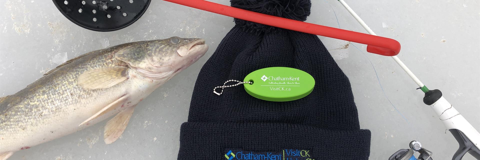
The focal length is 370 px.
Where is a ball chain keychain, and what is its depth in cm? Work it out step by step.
Position in the image: (275, 84)
Endpoints: (213, 89), (314, 83)
Size in the image = sqrt((314 - 213)**2 + (89 - 83)**2) = 101 px
True size ~ 11.6 cm
Distance = focal length * true size / size in the image = 370 * 11.6 / 101 = 42.5 cm
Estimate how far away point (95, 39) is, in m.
0.51
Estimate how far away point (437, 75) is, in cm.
51.0
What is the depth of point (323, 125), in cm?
44.8
